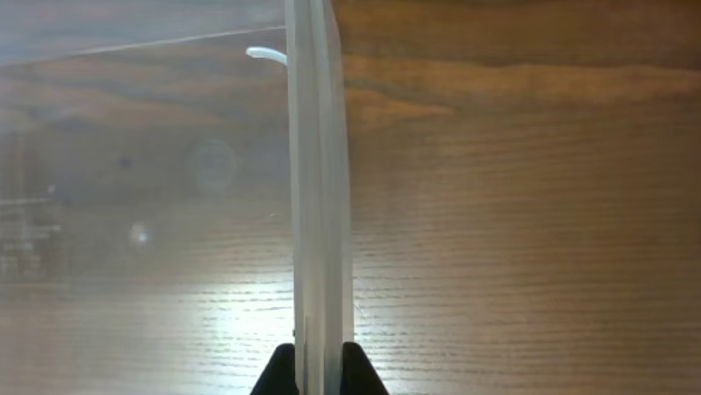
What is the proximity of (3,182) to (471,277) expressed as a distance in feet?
0.81

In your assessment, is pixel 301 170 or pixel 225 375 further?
pixel 225 375

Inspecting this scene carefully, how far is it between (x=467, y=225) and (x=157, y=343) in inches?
6.97

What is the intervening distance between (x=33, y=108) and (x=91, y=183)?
0.151ft

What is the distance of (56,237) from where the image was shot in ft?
0.77

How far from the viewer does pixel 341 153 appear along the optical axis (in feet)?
0.75

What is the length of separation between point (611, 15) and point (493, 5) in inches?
2.06

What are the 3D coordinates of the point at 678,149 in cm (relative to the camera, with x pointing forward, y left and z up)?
(23.1, -15.3, 2.2)

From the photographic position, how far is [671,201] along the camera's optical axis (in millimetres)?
236

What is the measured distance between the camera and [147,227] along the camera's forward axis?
0.767 feet

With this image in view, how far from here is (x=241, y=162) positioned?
8.98 inches

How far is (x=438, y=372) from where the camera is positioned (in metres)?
0.25

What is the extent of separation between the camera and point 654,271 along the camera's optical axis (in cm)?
24.3

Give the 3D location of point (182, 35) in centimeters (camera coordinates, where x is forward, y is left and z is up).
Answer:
(21.6, 8.0, 7.7)

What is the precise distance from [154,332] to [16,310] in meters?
0.08

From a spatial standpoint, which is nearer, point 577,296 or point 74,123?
point 74,123

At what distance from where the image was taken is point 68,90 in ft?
0.72

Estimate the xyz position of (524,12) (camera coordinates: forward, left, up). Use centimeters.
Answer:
(21.8, -7.8, 8.3)

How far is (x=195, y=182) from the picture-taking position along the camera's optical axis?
230 millimetres

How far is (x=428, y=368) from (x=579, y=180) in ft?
0.40

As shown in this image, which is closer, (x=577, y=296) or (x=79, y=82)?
(x=79, y=82)
